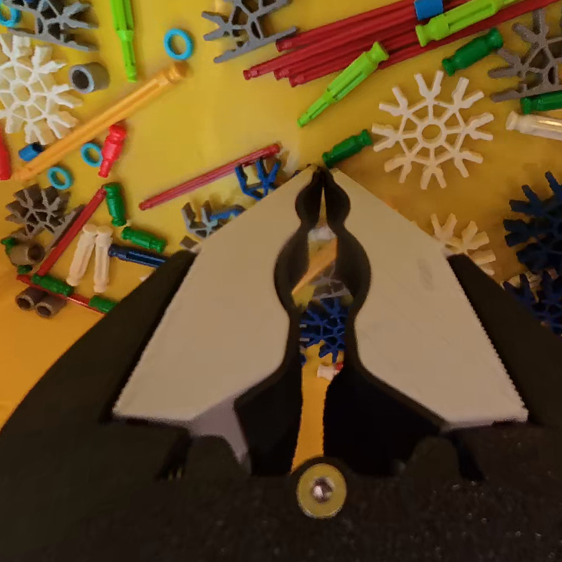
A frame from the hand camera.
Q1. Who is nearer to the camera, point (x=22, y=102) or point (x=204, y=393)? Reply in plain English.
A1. In this photo, of point (x=22, y=102) and point (x=204, y=393), the one closer to the camera is point (x=204, y=393).

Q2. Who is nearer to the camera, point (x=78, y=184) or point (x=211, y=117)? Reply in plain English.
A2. In this photo, of point (x=78, y=184) and point (x=211, y=117), the one closer to the camera is point (x=211, y=117).

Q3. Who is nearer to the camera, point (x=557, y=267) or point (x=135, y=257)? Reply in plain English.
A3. In this photo, of point (x=557, y=267) and point (x=135, y=257), the one closer to the camera is point (x=557, y=267).

